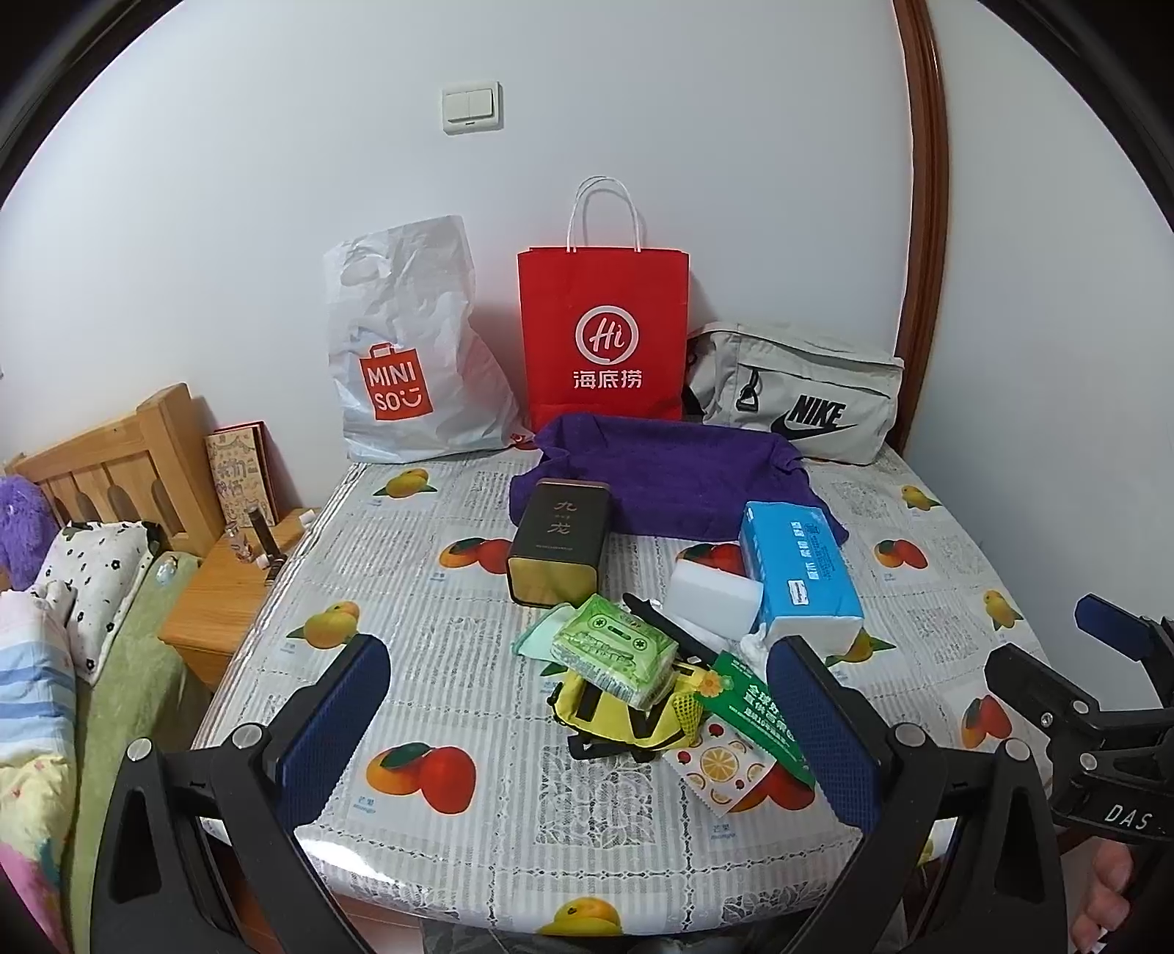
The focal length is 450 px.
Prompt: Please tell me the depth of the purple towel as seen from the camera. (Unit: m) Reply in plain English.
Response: In camera coordinates, the purple towel has a depth of 0.579 m.

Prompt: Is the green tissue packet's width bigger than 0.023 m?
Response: yes

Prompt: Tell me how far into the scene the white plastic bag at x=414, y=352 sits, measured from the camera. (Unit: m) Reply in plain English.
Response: In this image, the depth of the white plastic bag at x=414, y=352 is roughly 0.496 m.

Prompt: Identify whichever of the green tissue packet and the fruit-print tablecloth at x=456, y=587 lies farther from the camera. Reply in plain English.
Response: Seen from the camera, of the green tissue packet and the fruit-print tablecloth the further one is the fruit-print tablecloth.

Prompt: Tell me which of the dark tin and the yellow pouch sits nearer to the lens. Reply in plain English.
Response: Checking the dark tin against the yellow pouch, the one with less depth is the yellow pouch.

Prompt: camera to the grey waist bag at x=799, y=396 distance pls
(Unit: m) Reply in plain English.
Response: Seen from the camera, the grey waist bag at x=799, y=396 lies at a depth of 0.584 m.

